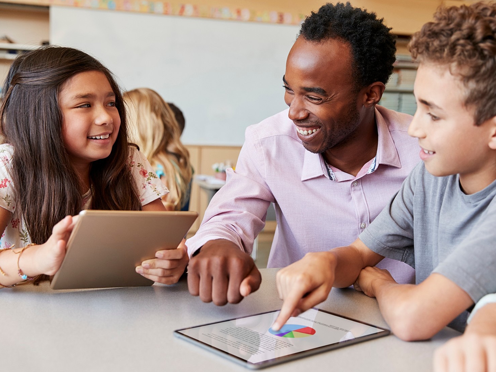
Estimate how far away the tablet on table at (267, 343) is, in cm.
78.2
